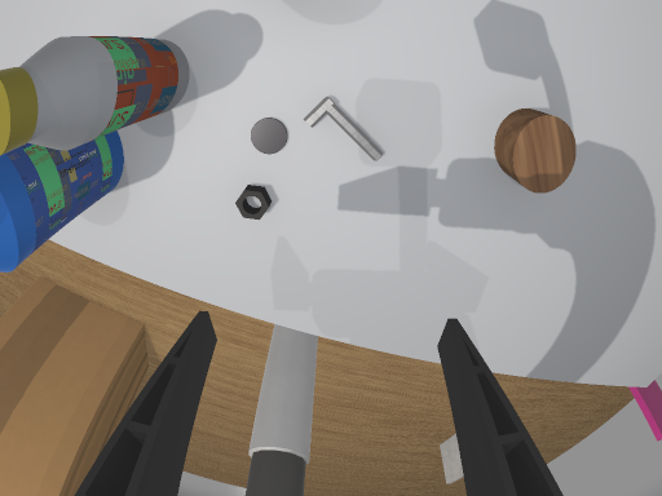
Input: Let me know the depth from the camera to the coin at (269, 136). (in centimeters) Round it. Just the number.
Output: 18
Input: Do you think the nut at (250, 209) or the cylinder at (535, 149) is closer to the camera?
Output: cylinder
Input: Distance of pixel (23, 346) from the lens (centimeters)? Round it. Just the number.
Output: 108
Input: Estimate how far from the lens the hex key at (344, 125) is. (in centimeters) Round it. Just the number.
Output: 17
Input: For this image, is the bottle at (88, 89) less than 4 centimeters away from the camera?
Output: No.
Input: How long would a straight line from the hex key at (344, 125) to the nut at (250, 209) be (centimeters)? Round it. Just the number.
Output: 8
